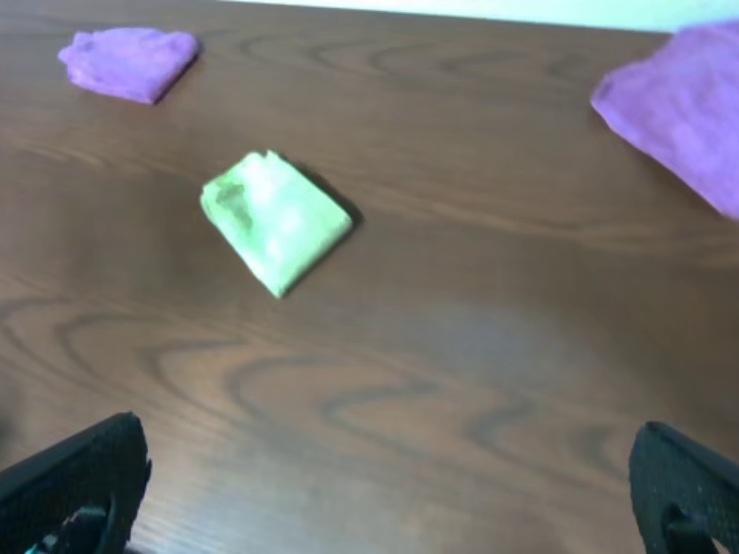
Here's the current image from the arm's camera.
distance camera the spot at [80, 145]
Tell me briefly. 67.8 cm.
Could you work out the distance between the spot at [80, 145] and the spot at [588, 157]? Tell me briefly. Best guess: 65.1 cm.
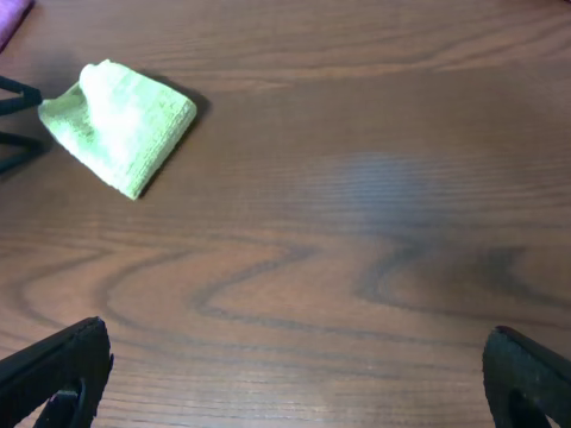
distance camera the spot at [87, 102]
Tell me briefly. 41.1 cm.
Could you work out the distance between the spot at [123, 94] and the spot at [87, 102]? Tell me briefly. Best guess: 5.5 cm.
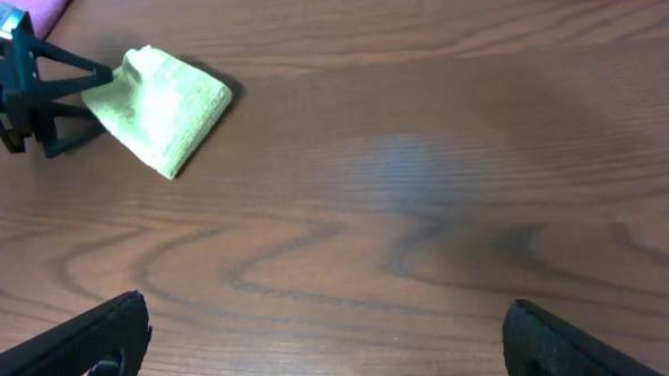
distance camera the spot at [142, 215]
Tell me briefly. 36.4 cm.
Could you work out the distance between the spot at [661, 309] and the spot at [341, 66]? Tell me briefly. Best guess: 33.7 cm.
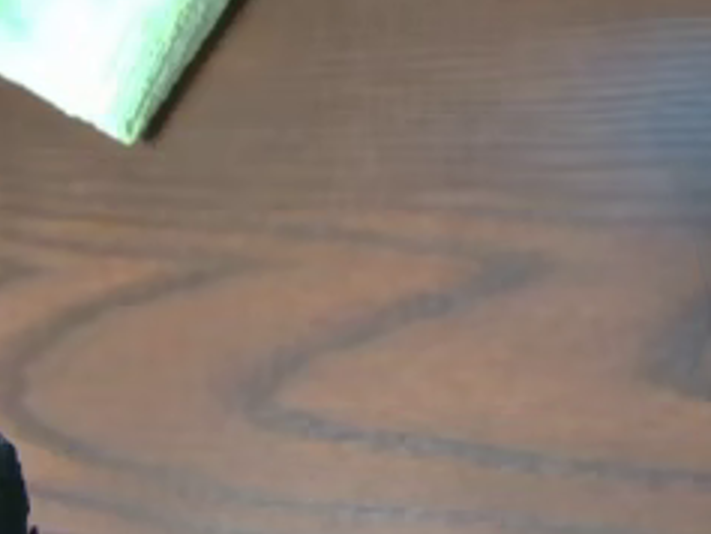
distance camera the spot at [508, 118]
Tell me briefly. 33.8 cm.
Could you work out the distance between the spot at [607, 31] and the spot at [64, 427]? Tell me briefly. Best guess: 23.4 cm.
